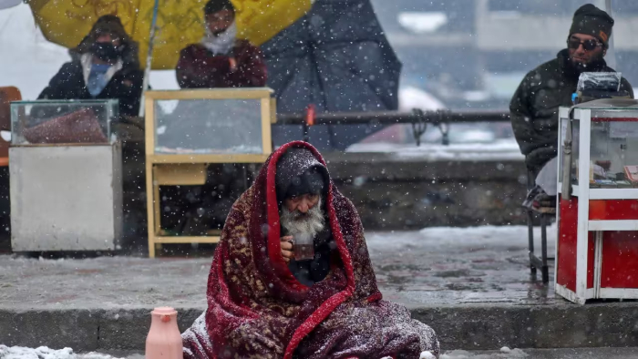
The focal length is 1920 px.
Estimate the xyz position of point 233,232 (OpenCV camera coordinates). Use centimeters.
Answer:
(-42, 26, 937)

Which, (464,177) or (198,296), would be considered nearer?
(198,296)

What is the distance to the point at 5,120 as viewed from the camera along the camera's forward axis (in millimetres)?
16641

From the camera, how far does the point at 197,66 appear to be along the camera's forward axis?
645 inches

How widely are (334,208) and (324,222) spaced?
0.20 m

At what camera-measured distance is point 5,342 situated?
11.1 metres

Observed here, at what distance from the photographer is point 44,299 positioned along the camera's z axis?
11.7 m

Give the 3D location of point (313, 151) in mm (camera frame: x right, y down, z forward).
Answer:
(-29, -136, 9375)

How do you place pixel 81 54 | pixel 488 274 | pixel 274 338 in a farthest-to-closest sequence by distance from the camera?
pixel 81 54 > pixel 488 274 > pixel 274 338

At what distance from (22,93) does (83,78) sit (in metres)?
0.62

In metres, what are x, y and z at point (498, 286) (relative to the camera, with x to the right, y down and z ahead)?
(1.17, 0.70, 12.50)

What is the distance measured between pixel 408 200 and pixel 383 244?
1.39m

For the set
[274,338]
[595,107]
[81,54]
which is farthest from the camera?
[81,54]

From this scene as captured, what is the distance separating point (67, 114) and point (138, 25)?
83.9 inches

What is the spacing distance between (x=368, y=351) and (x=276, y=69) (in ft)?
30.7

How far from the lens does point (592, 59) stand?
13.7 metres

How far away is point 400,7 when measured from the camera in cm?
2261

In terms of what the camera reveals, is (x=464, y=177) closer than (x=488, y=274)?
No

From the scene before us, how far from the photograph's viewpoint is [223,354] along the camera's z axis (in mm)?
9094

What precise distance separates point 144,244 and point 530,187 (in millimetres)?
4496

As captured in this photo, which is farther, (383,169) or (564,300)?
(383,169)

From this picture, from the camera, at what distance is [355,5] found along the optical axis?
706 inches

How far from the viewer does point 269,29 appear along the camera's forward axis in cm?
1731
